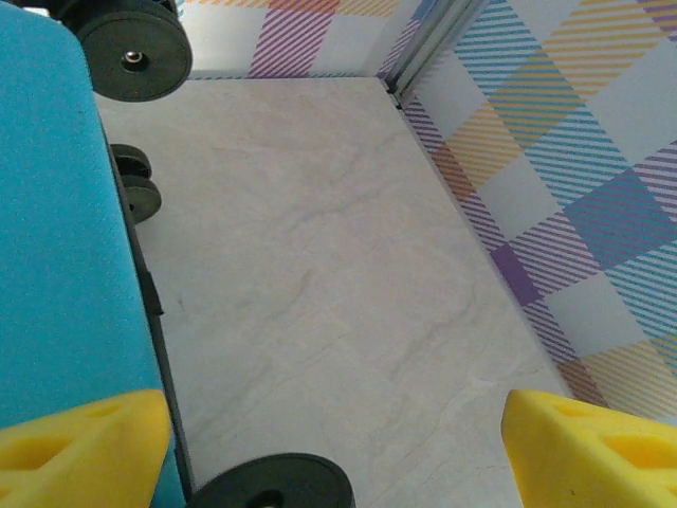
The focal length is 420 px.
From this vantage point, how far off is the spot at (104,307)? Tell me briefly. Somewhere near 104 millimetres.
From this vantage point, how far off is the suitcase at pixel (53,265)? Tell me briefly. Somewhere near 104 millimetres.
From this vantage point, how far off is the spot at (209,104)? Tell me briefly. Somewhere near 441 millimetres.
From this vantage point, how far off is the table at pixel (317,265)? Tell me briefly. Somewhere near 410 millimetres.
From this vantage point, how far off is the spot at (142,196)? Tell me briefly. Somewhere near 327 millimetres.
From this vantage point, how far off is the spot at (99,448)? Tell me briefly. Somewhere near 67 millimetres.
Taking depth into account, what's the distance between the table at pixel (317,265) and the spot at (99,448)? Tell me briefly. About 345 millimetres apart.
